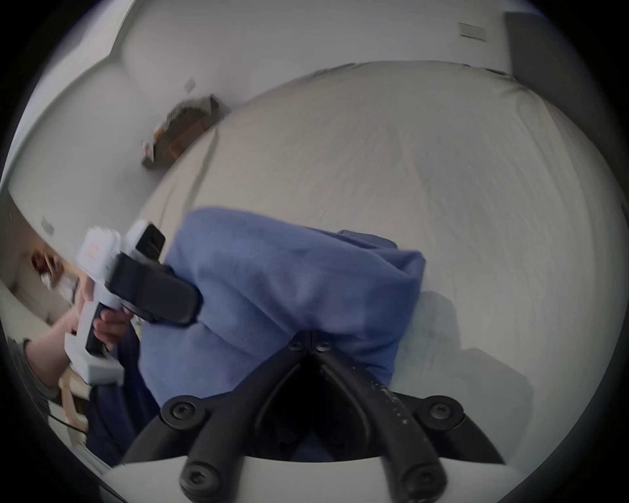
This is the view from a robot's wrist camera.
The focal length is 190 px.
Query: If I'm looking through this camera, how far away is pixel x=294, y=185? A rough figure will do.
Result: The camera is separated from pixel x=294, y=185 by 218mm.
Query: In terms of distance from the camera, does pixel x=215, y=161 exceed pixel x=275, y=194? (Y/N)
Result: Y
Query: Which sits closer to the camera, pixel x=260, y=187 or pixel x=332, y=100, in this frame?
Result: Between pixel x=260, y=187 and pixel x=332, y=100, the one more in the foreground is pixel x=260, y=187.
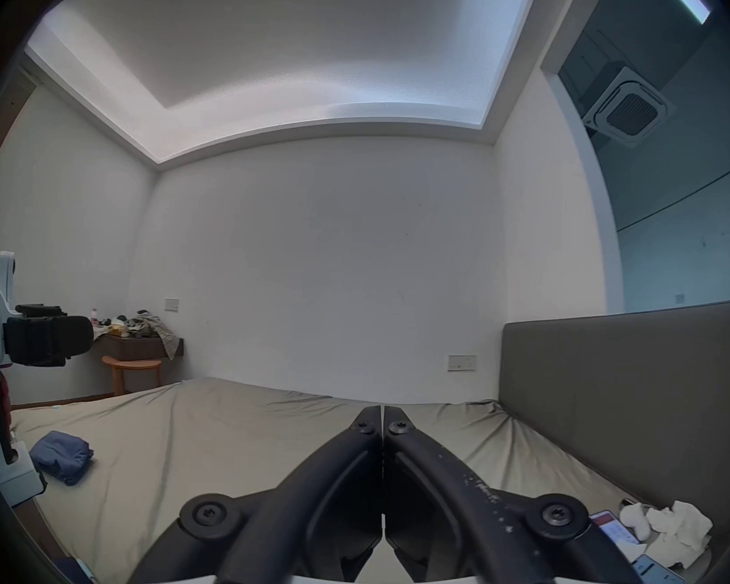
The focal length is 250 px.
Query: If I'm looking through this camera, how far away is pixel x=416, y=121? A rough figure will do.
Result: The camera is separated from pixel x=416, y=121 by 1537mm.
